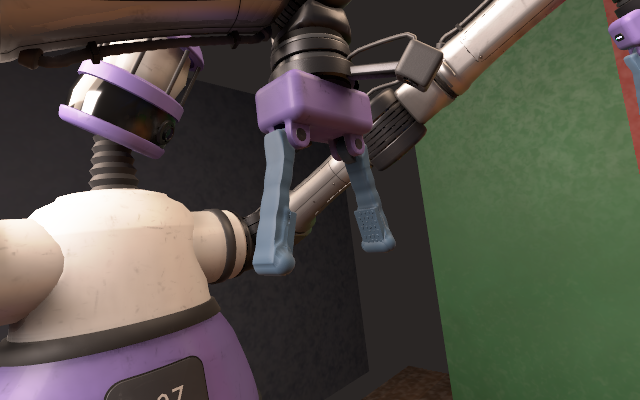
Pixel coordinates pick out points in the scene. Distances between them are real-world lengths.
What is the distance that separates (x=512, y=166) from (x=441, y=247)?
60.5 cm

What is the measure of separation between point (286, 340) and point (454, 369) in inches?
43.02

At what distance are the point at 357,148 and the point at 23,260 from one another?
15.30 inches

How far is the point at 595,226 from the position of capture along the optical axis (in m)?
1.568

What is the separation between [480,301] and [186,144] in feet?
6.379

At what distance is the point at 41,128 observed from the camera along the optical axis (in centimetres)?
158.9

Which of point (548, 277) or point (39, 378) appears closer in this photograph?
point (39, 378)

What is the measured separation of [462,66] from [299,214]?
33.2 centimetres

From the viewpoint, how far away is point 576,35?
1.605 metres

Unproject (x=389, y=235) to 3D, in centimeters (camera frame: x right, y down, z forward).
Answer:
(5.9, 3.0, 29.0)

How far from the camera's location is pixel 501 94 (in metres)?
1.831

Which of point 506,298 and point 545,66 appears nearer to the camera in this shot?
point 545,66

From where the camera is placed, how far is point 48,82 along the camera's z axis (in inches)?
64.38

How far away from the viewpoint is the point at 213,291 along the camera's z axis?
6.779 feet

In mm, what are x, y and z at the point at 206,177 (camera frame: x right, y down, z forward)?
(-711, -141, 2147)

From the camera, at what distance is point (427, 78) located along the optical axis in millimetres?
218

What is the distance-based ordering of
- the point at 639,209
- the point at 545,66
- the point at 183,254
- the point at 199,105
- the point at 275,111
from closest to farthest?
the point at 275,111
the point at 183,254
the point at 639,209
the point at 545,66
the point at 199,105

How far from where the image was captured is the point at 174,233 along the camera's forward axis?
19.28 inches

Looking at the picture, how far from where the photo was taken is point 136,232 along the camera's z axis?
1.472 ft

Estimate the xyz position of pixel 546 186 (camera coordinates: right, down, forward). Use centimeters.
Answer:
(112.1, -6.7, 169.7)

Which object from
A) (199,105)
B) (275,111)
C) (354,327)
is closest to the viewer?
(275,111)

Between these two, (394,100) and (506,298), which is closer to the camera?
(394,100)

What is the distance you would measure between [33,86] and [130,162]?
1.560 meters
